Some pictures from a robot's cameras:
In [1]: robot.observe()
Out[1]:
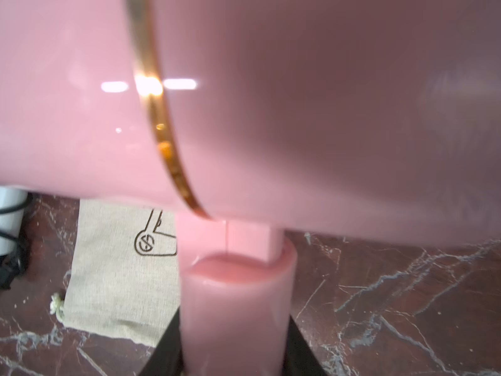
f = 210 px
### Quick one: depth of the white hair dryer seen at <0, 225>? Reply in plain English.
Estimated at 21.6 centimeters.

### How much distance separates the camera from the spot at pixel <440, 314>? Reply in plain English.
It's roughly 20.8 centimeters from the lens.

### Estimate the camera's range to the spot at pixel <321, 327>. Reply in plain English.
Somewhere near 21.6 centimeters.

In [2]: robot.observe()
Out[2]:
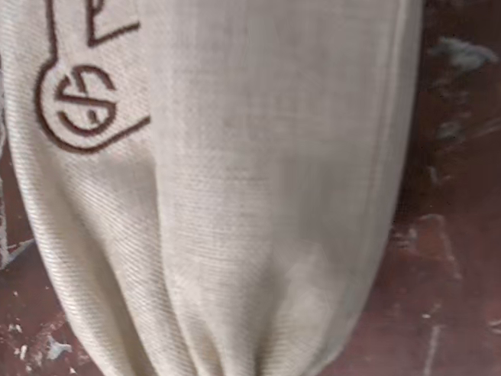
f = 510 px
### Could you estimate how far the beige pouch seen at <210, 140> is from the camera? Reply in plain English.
Depth: 11.0 centimeters.

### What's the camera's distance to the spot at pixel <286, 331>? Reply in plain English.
Somewhere near 12.5 centimeters.

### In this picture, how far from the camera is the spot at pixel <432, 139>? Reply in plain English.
It's roughly 16.5 centimeters from the lens.

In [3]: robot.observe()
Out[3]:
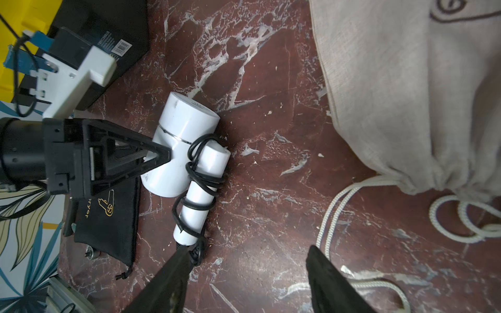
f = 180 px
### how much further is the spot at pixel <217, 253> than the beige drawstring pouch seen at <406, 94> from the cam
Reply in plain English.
It's 14.5 centimeters farther away.

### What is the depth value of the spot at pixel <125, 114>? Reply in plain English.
The spot at pixel <125, 114> sits about 39.4 centimeters away.

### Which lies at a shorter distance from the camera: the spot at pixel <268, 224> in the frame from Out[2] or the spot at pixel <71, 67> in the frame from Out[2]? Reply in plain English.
That would be the spot at pixel <268, 224> in the frame from Out[2].

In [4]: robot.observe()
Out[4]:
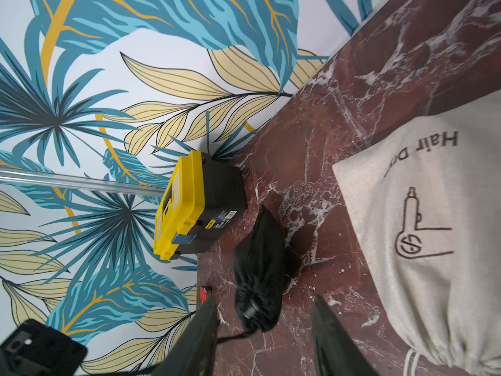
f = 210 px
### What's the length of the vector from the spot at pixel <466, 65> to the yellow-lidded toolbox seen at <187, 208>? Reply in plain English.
approx 51.5 centimeters

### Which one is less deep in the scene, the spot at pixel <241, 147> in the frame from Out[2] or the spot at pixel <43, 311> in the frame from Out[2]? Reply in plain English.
Pretty sure it's the spot at pixel <241, 147> in the frame from Out[2].

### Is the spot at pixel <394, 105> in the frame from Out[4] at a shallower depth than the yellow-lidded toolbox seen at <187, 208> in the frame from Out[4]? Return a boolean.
True

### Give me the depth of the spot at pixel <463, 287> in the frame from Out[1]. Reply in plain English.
That's 20.8 centimeters.

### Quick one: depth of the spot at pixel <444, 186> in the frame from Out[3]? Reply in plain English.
Depth: 9.6 centimeters.

